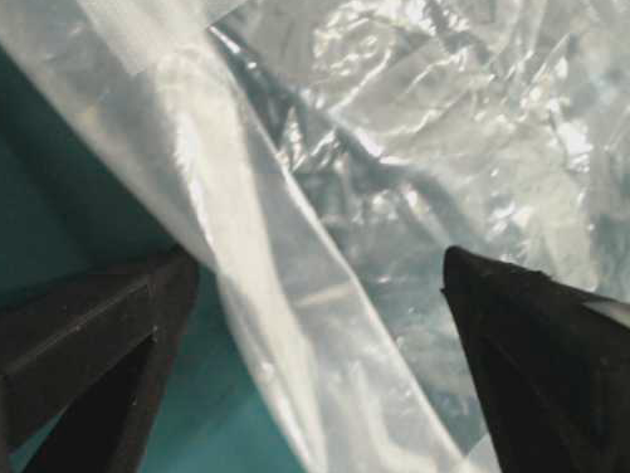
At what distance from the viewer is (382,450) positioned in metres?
0.164

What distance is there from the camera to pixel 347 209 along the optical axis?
0.160 meters

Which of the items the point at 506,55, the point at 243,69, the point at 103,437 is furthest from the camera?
the point at 506,55

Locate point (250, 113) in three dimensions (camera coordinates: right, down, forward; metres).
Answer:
(-0.012, -0.023, 0.151)

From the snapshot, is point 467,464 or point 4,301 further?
point 467,464

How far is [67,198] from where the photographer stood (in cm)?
13.1

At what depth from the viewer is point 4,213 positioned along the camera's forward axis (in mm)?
126

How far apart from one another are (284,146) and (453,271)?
4.0 centimetres

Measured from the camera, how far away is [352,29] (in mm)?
162

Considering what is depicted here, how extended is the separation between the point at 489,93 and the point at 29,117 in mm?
101

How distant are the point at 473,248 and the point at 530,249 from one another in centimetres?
1.8

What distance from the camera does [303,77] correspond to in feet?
0.512

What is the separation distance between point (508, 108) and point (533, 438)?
0.086m

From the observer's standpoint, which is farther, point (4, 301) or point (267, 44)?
point (267, 44)

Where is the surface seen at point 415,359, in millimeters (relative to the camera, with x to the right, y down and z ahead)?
(21, 26, 169)

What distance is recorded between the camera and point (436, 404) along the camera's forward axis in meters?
0.172

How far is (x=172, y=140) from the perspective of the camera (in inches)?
5.54

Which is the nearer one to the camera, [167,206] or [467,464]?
[167,206]

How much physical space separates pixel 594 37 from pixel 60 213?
0.140m

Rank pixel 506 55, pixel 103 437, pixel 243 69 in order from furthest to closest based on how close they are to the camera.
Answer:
pixel 506 55, pixel 243 69, pixel 103 437

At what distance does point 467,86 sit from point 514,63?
17 millimetres

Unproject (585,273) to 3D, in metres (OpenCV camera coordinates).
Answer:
(0.067, 0.009, 0.198)

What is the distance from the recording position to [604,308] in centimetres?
10.8
